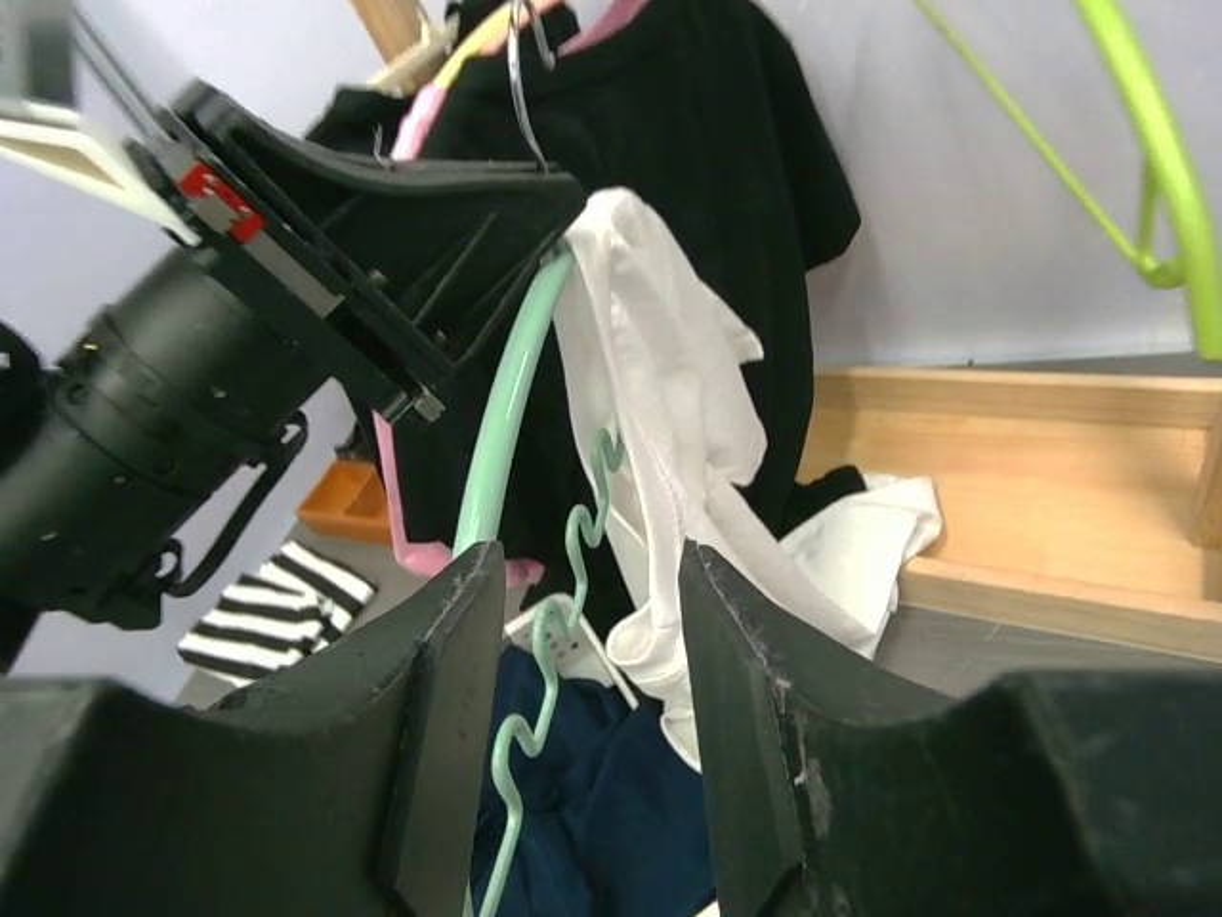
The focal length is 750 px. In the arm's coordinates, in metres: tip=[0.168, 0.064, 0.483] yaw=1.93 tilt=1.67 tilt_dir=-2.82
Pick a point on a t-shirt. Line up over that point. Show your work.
T-shirt: at (659, 383)
Spot straight below the gripper: below the image
Gap right in the image ≈ -0.004 m
Gap up in the image ≈ 0.171 m
Image right, in the arm's axes = (cos(yaw), sin(yaw)) = (cos(1.93), sin(1.93)) = (-0.352, 0.936)
Image up, in the arm's axes = (-sin(yaw), cos(yaw)) = (-0.936, -0.352)
Move = gap right × image right + gap up × image up = -0.004 × (-0.352, 0.936) + 0.171 × (-0.936, -0.352) = (-0.159, -0.064) m
Target = tip + move = (0.168, 0.064) + (-0.159, -0.064) = (0.009, 0.000) m
Distance to move = √((-0.159)² + (-0.064)²) = 0.171 m
Lined up before the move (within 0.02 m)? 0.171 ≥ 0.02, so no
